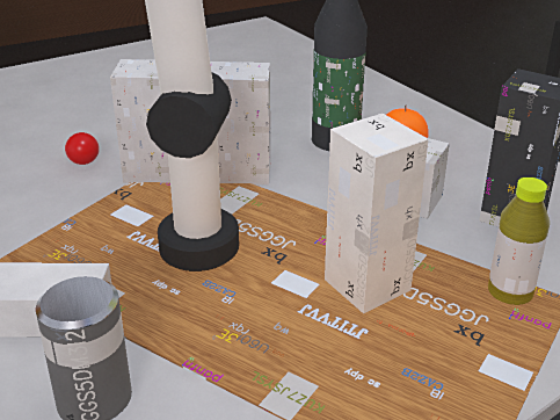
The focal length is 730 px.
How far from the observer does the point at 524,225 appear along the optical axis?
29.25 inches

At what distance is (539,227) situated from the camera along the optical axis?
2.438 ft

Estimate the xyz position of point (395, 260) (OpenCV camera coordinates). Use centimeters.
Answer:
(12.4, 5.4, 77.5)

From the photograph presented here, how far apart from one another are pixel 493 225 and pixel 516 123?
0.494ft

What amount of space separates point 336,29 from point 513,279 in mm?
429

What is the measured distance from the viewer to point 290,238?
90.5 centimetres

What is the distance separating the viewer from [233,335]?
76.2cm

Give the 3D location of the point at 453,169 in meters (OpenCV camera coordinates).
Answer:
(0.256, -0.059, 1.053)

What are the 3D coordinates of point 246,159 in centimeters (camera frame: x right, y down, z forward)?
(-4.5, -6.9, 99.4)

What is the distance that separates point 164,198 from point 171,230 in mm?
131

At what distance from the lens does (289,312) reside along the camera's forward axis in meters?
0.79

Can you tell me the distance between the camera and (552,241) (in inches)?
35.45

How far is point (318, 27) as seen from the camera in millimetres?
1013

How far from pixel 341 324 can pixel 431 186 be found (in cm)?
24.4

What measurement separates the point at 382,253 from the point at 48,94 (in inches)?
29.65

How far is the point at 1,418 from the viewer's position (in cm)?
68.2

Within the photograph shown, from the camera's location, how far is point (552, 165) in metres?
0.87
